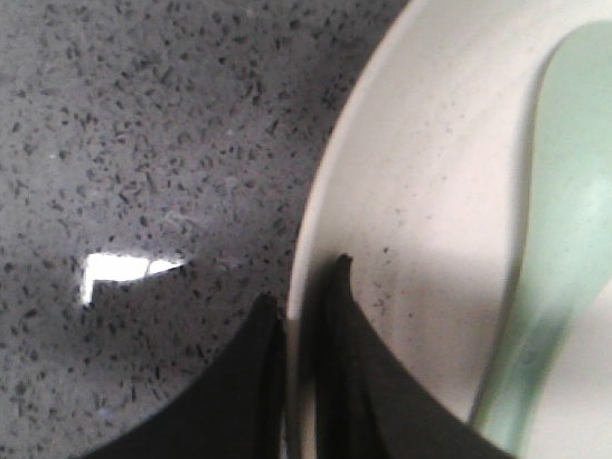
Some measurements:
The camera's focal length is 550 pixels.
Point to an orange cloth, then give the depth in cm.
I don't see an orange cloth.

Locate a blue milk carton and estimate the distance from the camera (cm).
I can't tell, because I don't see any blue milk carton.

Can you measure the plate at (434, 195) to pixel (236, 61)? Reply in plain English.
Roughly 6.7 cm.

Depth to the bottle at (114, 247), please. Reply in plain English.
I don't see the bottle anywhere in the frame.

